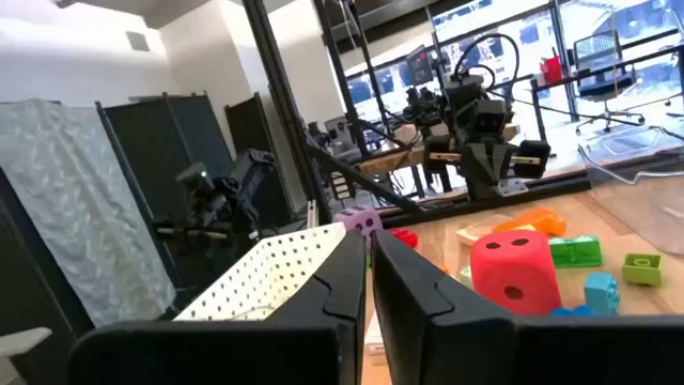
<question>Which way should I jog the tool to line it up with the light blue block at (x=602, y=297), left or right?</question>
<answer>right</answer>
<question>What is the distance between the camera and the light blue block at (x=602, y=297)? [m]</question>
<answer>about 0.340 m</answer>
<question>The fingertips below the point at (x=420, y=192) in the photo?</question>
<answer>yes</answer>
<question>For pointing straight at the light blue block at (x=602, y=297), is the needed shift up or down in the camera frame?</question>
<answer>down</answer>
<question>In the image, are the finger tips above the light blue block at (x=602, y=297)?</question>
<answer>yes</answer>
